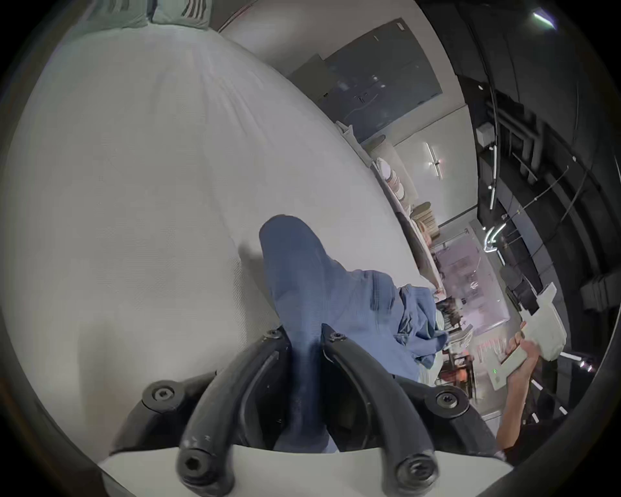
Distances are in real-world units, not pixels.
Input: need distance point (407, 114) to point (392, 134)
Output: Around 47 centimeters
Input: Between point (343, 127) and point (358, 117), which is nearer the lens?
Output: Point (343, 127)
Input: Measure the straight-line distance from point (343, 127) to point (431, 226).
Output: Around 502 centimeters
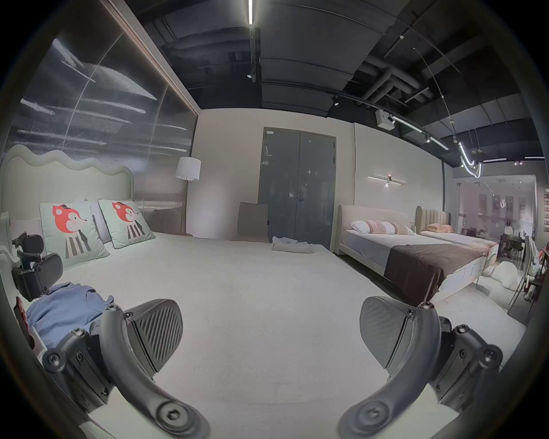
Input: need distance point (228, 101) to point (299, 223)
Output: Around 288 centimeters
Input: Between point (284, 222) and point (238, 267), which is nearer the lens?
Output: Point (238, 267)
Input: Measure the straight-line distance from point (284, 222) to point (201, 210).
Output: Around 154 centimeters
